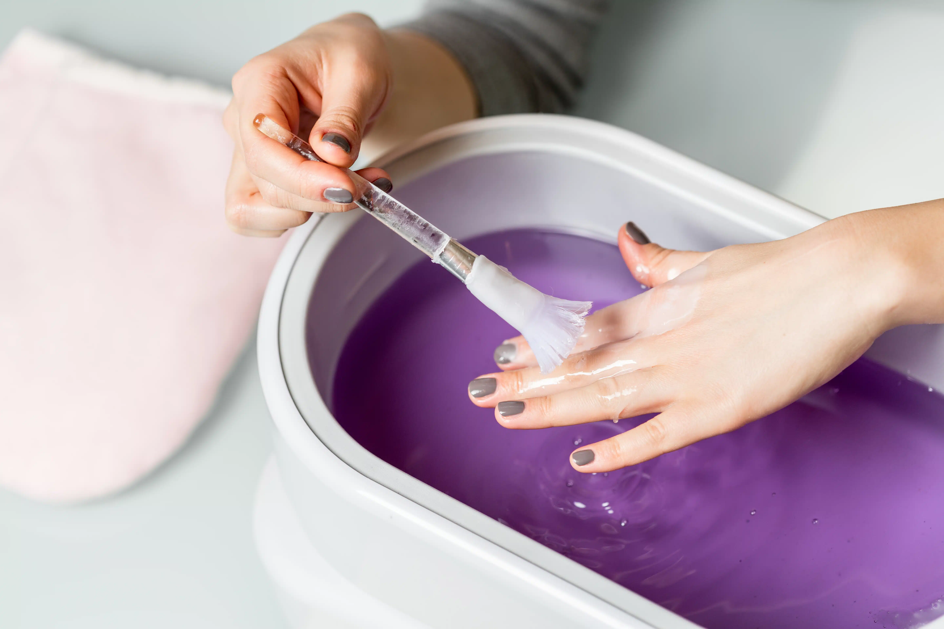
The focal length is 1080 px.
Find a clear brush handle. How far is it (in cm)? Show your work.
Pixel: (379, 203)
Endpoints: (257, 116), (470, 269)
Size in pixels = sqrt((470 - 257)**2 + (269 - 116)**2) = 262 px
Physical size ~ 10.4 cm
Distance = focal length * physical size / size in pixels = 1080 * 10.4 / 262 = 42.9 cm
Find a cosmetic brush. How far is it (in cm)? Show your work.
Pixel: (465, 264)
Endpoints: (256, 117), (573, 343)
Size in pixels = sqrt((573 - 256)**2 + (343 - 117)**2) = 389 px
Physical size ~ 15.4 cm
Distance = focal length * physical size / size in pixels = 1080 * 15.4 / 389 = 42.8 cm
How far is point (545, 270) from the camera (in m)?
0.55
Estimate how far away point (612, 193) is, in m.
0.52
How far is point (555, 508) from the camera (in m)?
0.47
